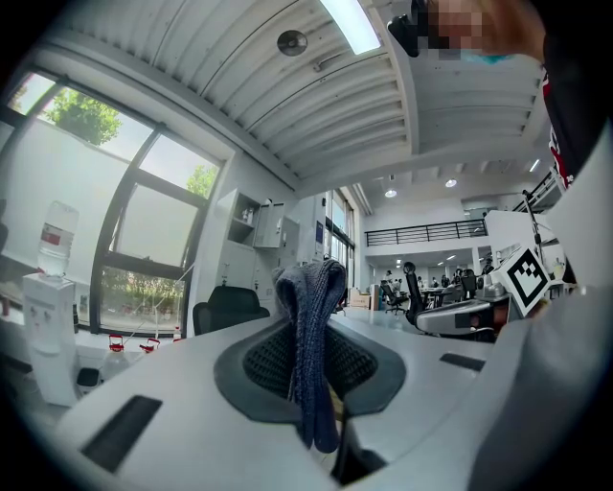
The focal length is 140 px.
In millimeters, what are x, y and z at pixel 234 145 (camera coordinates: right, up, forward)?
(-884, 1247, 1557)

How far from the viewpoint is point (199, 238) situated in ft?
4.79

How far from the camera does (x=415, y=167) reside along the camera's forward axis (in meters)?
1.53

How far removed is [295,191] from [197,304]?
7.473ft

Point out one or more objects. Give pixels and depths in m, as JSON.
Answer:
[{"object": "chair", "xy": [228, 309], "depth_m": 0.890}, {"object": "folded dark blue cloth", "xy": [310, 331], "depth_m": 0.077}]

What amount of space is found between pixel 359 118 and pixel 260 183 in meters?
1.54

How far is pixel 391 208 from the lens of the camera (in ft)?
21.37

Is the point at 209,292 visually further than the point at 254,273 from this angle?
No

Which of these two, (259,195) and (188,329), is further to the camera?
(259,195)

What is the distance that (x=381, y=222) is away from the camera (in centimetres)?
668.6

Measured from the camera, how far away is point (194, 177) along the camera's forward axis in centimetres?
145.8

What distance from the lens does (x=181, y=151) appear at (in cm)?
128.7

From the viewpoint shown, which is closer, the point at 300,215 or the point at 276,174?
the point at 276,174

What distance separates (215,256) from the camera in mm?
1036

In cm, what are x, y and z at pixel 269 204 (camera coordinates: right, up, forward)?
(-32.2, 36.3, 134.0)

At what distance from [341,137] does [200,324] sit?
2435 mm

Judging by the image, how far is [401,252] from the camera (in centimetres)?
607.5

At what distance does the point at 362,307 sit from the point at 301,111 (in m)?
5.67
